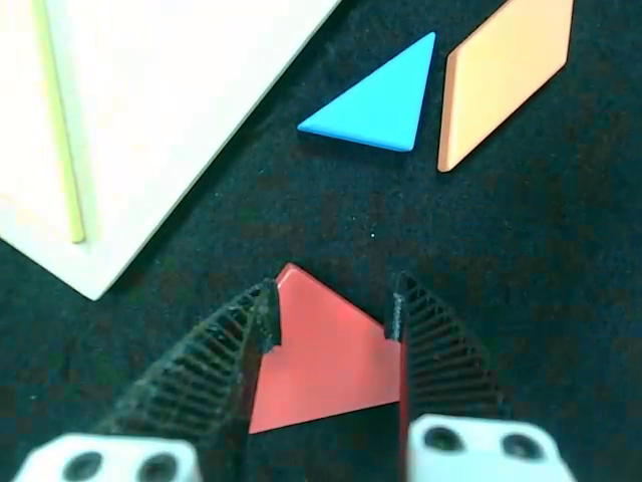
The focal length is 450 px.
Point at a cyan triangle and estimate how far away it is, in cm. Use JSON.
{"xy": [377, 112], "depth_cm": 13.1}
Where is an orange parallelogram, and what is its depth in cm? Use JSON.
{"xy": [518, 49], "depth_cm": 13.5}
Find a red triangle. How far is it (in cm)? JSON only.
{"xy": [333, 366], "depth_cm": 14.1}
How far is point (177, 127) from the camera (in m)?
0.131
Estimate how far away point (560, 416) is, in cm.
16.3
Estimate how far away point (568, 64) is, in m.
0.146
